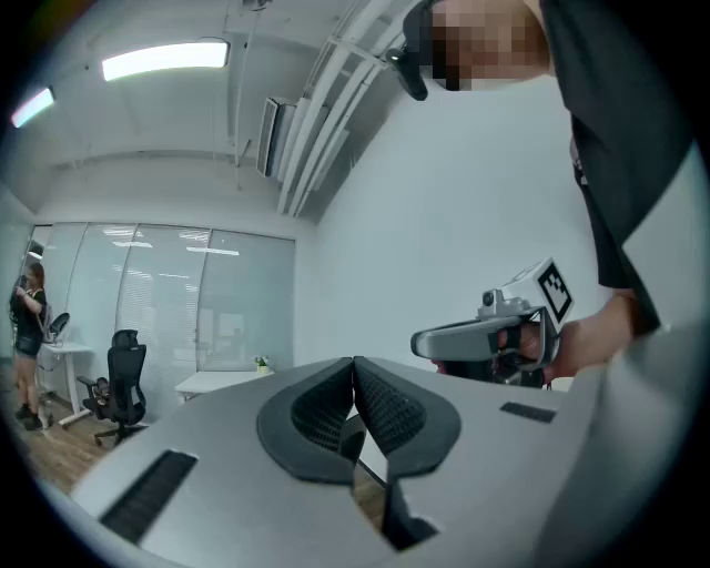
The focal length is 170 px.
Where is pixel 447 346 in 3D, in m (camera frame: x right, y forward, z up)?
(0.079, 0.129, -0.056)

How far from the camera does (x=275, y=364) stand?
67.77 inches

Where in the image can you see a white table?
[223, 383]

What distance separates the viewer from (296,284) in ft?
6.734

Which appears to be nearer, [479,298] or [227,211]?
[479,298]

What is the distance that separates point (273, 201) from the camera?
83.02 inches

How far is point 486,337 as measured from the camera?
0.407ft

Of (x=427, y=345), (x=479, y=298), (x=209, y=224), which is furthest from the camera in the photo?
(x=209, y=224)

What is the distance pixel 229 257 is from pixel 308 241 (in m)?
1.050

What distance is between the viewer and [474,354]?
0.407 feet

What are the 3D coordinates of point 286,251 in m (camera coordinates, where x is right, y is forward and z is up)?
(-0.905, 2.078, 0.406)

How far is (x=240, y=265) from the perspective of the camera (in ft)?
5.736

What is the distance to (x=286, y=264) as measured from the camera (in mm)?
2047

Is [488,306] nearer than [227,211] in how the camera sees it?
Yes

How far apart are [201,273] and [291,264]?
3.564 ft

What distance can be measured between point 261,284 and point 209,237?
884mm

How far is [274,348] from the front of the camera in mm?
1759

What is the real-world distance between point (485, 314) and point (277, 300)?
6.728 ft
